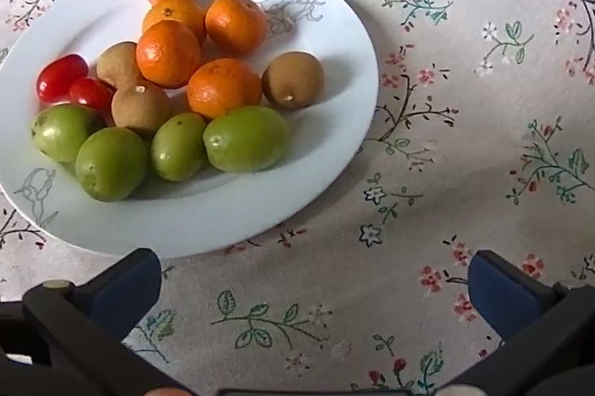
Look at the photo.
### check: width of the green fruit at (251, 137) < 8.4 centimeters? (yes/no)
yes

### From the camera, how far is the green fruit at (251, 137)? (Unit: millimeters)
About 200 millimeters.

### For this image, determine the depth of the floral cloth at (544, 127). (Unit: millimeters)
The camera is 218 millimeters from the floral cloth at (544, 127).

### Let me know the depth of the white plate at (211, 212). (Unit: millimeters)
I'd estimate 199 millimeters.

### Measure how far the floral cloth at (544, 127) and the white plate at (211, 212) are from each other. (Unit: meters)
~0.157 meters

